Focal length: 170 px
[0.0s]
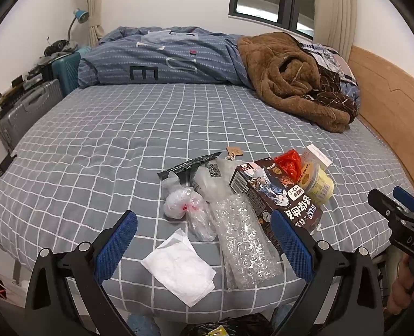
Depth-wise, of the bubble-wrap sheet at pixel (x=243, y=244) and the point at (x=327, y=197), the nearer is the bubble-wrap sheet at pixel (x=243, y=244).
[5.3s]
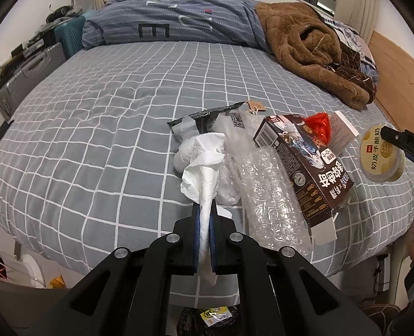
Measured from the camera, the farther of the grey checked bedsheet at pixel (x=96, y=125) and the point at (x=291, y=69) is the point at (x=291, y=69).
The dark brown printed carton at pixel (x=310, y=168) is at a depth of 173 millimetres.
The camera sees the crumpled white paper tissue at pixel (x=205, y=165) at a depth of 115 millimetres.
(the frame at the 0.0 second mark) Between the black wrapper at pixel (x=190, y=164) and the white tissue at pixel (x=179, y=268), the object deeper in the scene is the black wrapper.
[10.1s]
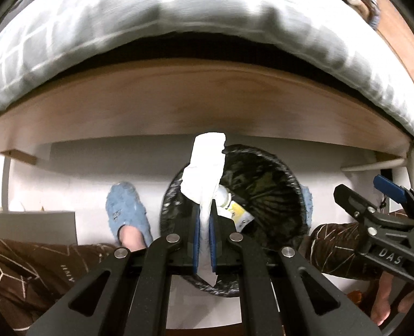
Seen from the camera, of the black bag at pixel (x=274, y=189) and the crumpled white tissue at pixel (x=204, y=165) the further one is the black bag.
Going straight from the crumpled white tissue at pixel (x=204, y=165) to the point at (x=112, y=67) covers 132 millimetres.
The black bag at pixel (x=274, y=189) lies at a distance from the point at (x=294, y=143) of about 344 millimetres.
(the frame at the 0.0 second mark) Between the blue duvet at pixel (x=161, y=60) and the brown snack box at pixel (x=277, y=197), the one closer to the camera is the brown snack box.
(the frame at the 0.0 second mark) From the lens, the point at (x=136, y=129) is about 425 millimetres away.
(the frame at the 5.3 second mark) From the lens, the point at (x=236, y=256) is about 66 millimetres away.
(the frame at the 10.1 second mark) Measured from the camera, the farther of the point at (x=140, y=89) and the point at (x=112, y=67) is the point at (x=140, y=89).
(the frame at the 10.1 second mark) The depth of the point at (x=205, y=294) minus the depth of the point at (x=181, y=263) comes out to 414 millimetres.
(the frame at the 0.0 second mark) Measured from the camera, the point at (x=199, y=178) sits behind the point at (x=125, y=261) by 85 millimetres.
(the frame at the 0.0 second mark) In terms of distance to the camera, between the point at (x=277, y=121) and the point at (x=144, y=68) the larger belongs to the point at (x=144, y=68).
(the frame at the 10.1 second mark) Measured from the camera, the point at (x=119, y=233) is 422 millimetres away.
